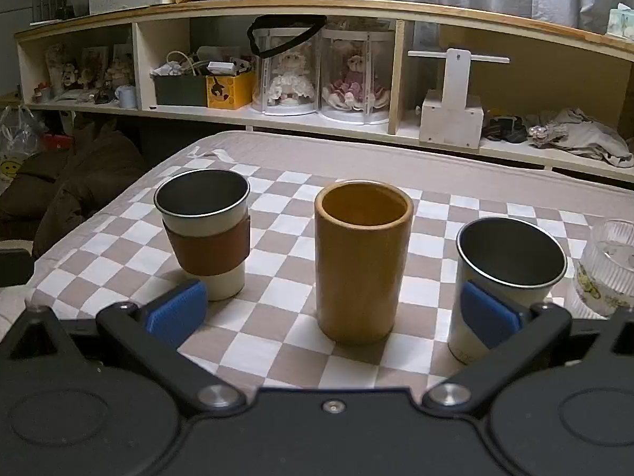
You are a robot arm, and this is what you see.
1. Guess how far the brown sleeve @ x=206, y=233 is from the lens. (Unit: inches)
Depth: 12.0 in.
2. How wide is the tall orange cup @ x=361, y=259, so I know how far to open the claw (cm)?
I'd say 6.7 cm.
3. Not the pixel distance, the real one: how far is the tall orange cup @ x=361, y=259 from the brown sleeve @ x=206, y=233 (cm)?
~12.8 cm
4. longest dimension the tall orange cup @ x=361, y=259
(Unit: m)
around 0.136 m
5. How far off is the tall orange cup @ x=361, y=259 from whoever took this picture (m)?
The tall orange cup @ x=361, y=259 sits about 0.268 m away.
